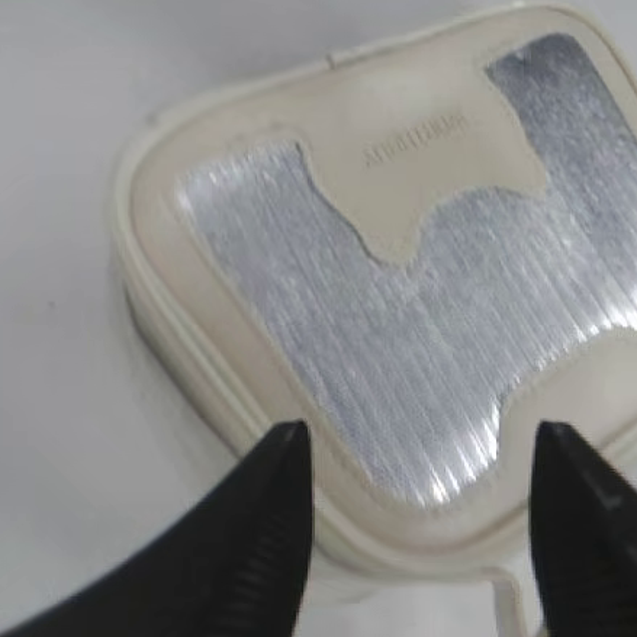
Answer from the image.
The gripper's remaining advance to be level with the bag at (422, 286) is 3.6 in.
